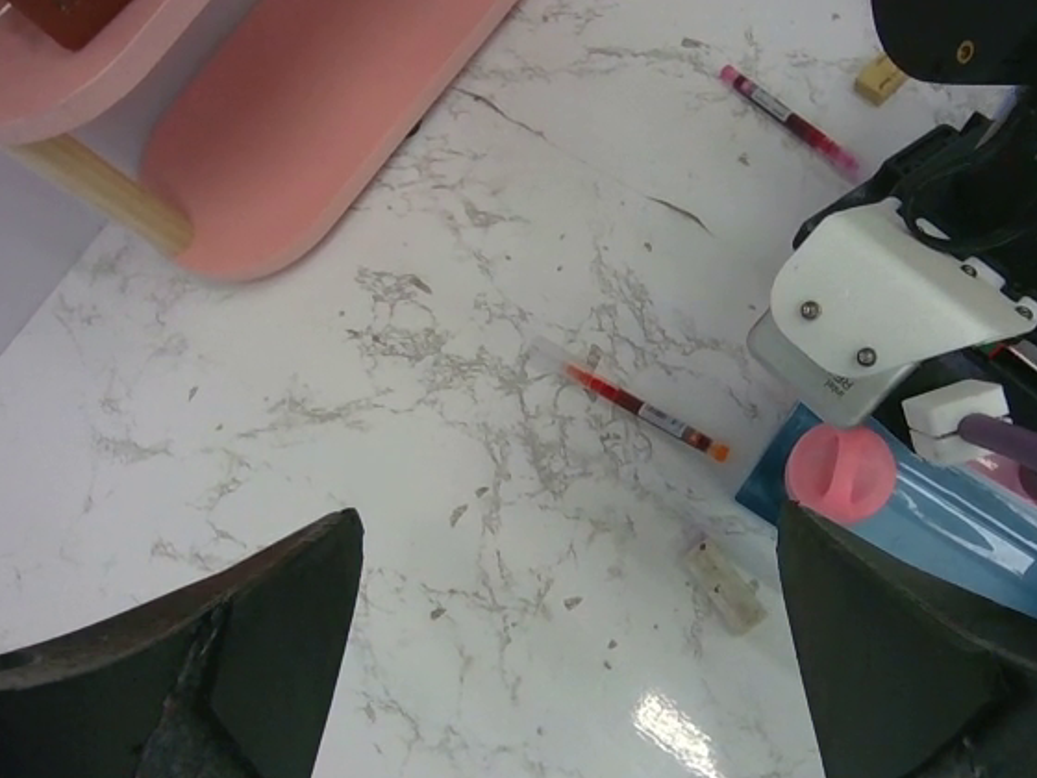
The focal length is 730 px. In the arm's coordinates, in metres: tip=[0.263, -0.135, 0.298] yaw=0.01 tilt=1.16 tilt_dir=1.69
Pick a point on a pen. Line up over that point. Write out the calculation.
Pen: at (730, 76)
Where the gripper would land: (692, 596)
Gap right in the image: about 0.041 m
Gap up in the image: about 0.338 m
Image right, in the arm's axes = (cos(yaw), sin(yaw)) = (cos(0.01), sin(0.01)) = (1.000, 0.010)
Image up, in the arm's axes = (-sin(yaw), cos(yaw)) = (-0.010, 1.000)
Move = gap right * image right + gap up * image up = 0.041 * (1.000, 0.010) + 0.338 * (-0.010, 1.000) = (0.038, 0.338) m
New position = tip + move = (0.263, -0.135) + (0.038, 0.338) = (0.301, 0.203) m
Length of the move = sqrt(0.038^2 + 0.338^2) = 0.340 m
Lined up before the move (within 0.02 m)? 0.340 >= 0.02, so no
